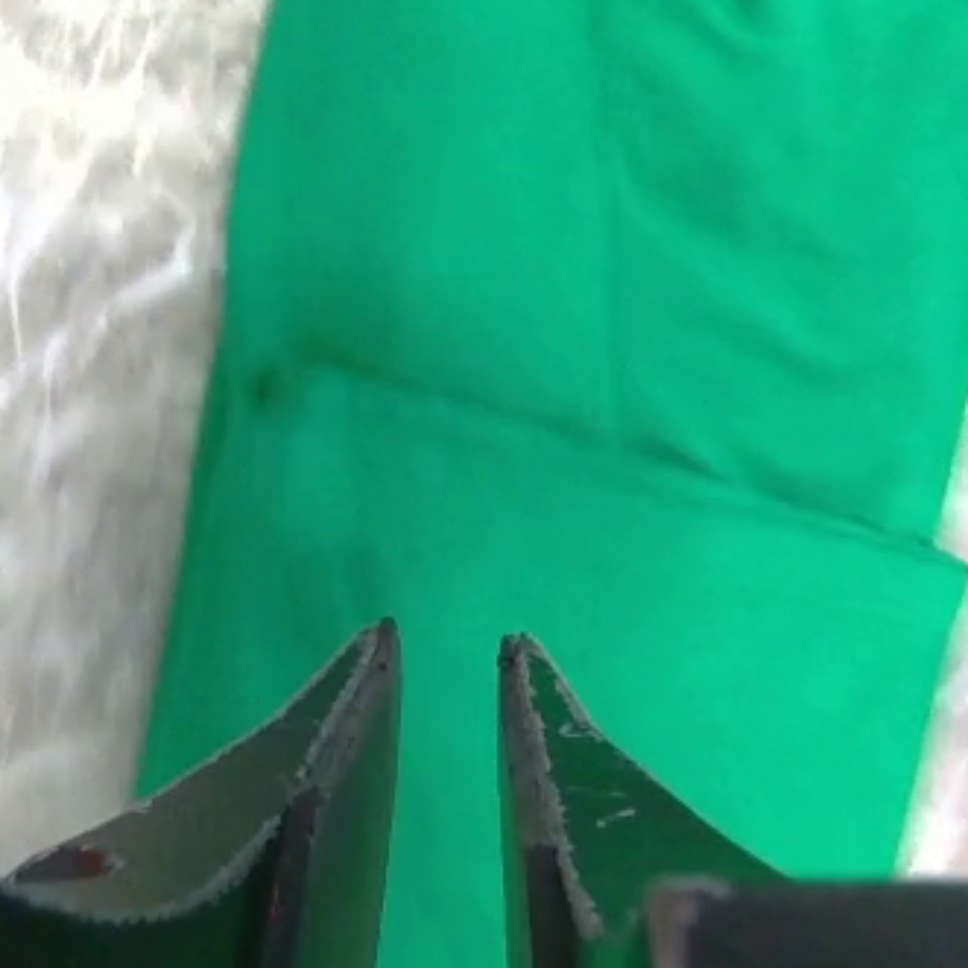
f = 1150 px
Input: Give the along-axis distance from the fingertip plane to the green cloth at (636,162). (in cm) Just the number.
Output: 13.8
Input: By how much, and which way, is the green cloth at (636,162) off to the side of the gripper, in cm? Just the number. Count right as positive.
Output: +3.5
